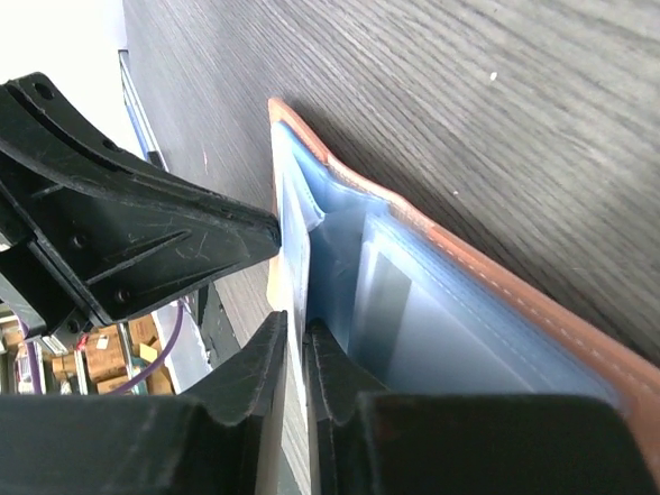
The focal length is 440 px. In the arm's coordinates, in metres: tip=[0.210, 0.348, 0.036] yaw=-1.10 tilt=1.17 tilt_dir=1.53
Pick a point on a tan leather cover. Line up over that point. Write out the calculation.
Tan leather cover: at (633, 376)
Going straight down, the gripper lands at: (350, 308)
Offset right in the picture ≈ 0.089 m
Offset up in the picture ≈ 0.031 m (measured parallel to the ground, though from here the point appears below the landing spot)
Picture right, in the arm's axes = (cos(yaw), sin(yaw)) = (cos(-1.10), sin(-1.10)) = (0.454, -0.891)
Picture up, in the arm's axes = (-sin(yaw), cos(yaw)) = (0.891, 0.454)
Move = offset right × picture right + offset up × picture up = 0.089 × (0.454, -0.891) + 0.031 × (0.891, 0.454) = (0.068, -0.065) m
Goal = tip + move = (0.210, 0.348) + (0.068, -0.065) = (0.278, 0.283) m
Length of the move = √(0.068² + (-0.065)²) = 0.094 m
Lined up before the move (within 0.02 m)? 0.094 ≥ 0.02, so no
